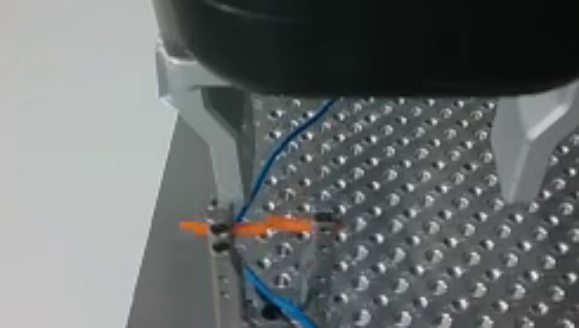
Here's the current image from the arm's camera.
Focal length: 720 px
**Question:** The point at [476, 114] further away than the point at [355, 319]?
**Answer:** Yes

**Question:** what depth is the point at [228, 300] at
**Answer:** In this image, the depth of the point at [228, 300] is roughly 7.8 inches.

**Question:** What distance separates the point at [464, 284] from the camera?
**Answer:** From the lens, the point at [464, 284] is about 14.4 inches away.

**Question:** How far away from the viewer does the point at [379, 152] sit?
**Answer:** From the viewpoint of this photo, the point at [379, 152] is 17.1 inches away.

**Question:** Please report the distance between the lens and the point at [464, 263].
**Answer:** From the viewpoint of this photo, the point at [464, 263] is 14.9 inches away.

